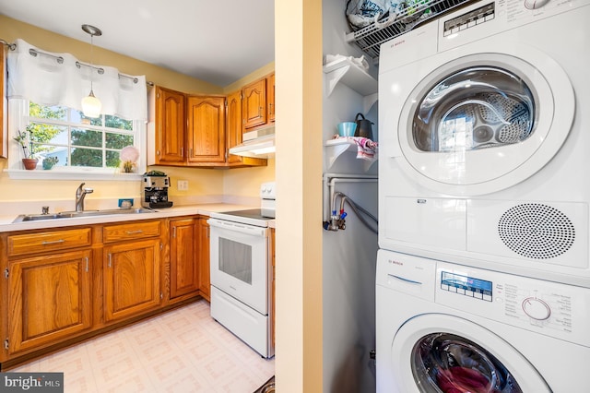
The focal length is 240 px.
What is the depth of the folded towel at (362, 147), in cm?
104.4
